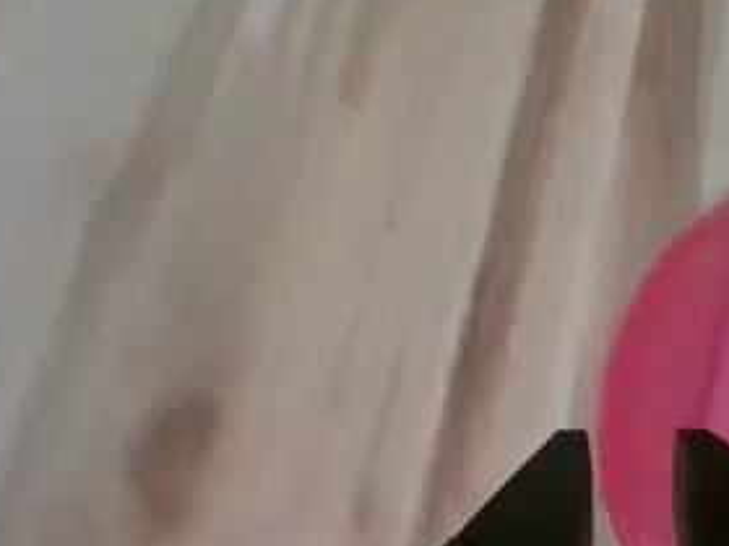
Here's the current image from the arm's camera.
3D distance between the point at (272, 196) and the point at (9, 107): 6.0 cm
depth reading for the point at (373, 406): 23.1 cm
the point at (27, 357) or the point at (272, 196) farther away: the point at (272, 196)
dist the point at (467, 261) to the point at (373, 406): 5.5 cm
